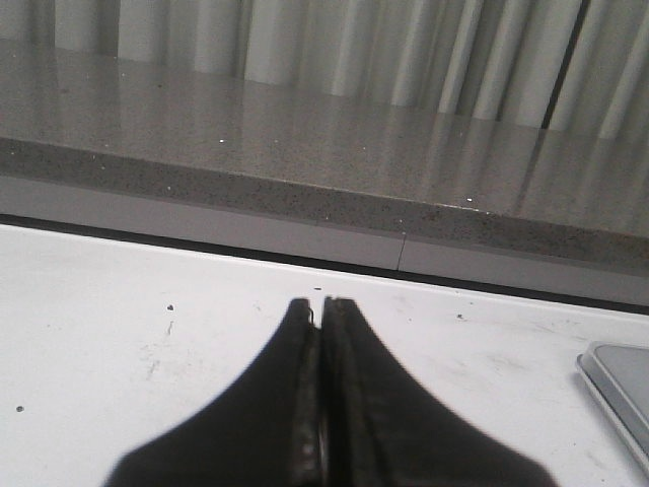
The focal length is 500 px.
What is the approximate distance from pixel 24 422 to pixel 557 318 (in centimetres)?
49.1

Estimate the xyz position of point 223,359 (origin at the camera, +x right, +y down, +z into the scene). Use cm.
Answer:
(-8.0, 10.8, 39.0)

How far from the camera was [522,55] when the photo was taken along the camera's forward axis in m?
1.094

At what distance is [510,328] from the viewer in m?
0.503

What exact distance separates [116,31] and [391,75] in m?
0.621

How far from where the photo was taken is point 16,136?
20.03 inches

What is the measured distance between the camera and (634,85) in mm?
1096

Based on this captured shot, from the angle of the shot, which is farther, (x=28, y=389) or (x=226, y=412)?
(x=28, y=389)

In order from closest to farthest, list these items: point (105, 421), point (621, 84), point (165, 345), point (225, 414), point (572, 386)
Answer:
point (225, 414)
point (105, 421)
point (165, 345)
point (572, 386)
point (621, 84)

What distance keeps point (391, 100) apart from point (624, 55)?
505 millimetres

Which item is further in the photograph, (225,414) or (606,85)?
(606,85)

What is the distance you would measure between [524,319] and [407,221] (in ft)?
0.521

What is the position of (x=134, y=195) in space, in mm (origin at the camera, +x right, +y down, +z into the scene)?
(-201, -27, 526)

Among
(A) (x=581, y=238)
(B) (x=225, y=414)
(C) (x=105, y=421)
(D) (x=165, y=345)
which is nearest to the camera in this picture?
(B) (x=225, y=414)

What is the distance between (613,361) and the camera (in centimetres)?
40.4

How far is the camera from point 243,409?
7.2 cm

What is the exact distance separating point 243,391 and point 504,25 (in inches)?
44.70

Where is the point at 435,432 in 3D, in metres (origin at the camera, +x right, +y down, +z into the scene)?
(0.015, 0.028, 0.067)

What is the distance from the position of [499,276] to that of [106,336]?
1.339 feet

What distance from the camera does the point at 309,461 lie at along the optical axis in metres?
0.063

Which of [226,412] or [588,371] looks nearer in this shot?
[226,412]

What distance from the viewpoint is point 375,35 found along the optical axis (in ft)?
3.618

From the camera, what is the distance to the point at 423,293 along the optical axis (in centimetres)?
53.8
